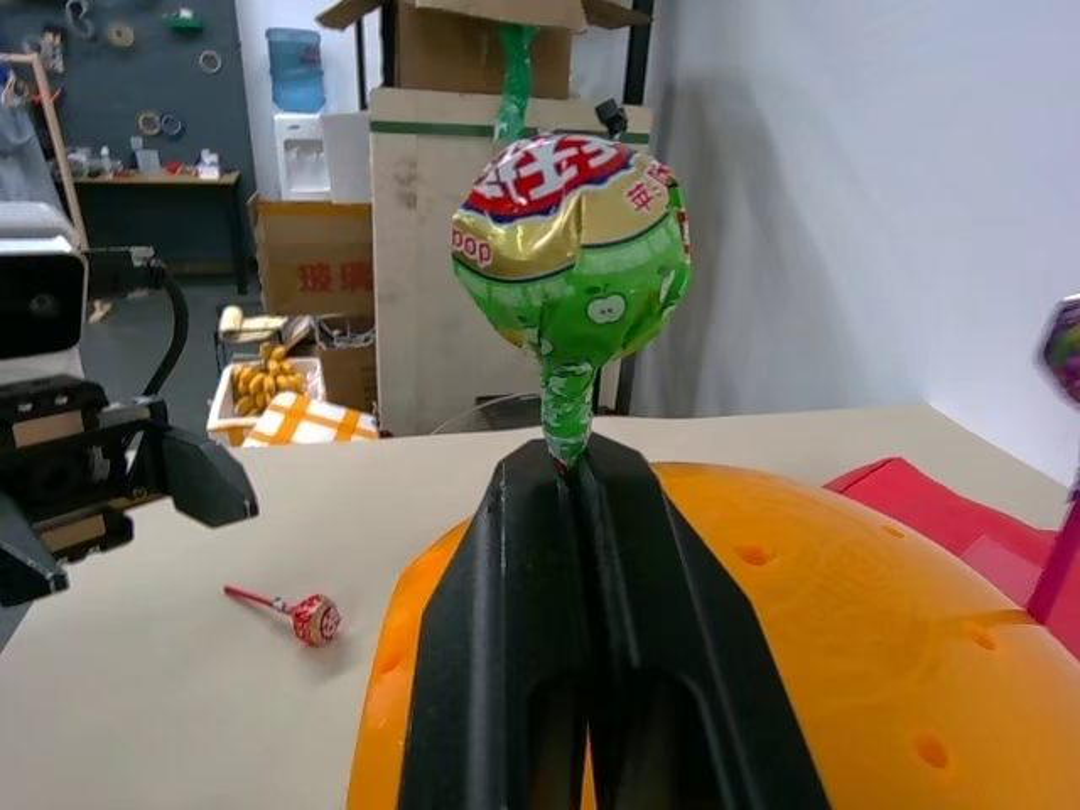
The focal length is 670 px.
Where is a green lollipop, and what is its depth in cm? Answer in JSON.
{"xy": [572, 237], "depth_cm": 8.2}
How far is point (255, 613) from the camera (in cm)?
40.5
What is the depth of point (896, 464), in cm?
49.0
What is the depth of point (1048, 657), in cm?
10.7
